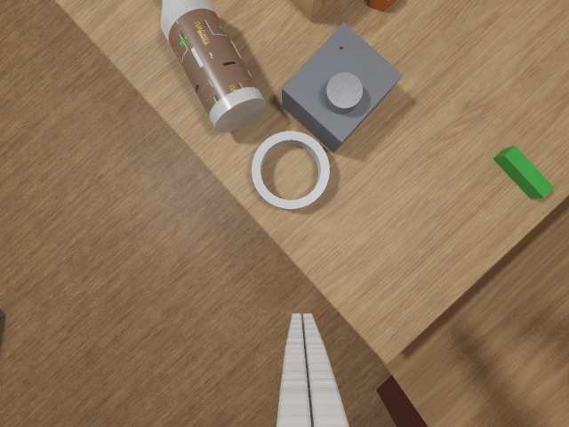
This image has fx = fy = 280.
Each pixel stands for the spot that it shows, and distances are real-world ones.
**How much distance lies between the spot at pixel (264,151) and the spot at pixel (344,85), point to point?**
0.12 m

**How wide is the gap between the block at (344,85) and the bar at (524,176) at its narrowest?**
0.17 m

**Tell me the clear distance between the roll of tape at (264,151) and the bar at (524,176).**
0.22 m

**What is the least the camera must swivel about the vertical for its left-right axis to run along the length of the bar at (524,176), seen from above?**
47°

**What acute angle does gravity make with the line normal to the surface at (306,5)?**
90°

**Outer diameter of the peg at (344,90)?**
0.04 m

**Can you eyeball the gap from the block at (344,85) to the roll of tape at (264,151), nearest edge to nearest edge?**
0.01 m

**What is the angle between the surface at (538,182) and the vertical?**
89°

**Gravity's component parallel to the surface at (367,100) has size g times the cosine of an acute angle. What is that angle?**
90°

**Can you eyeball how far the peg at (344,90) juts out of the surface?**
0.02 m

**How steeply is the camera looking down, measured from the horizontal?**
89°

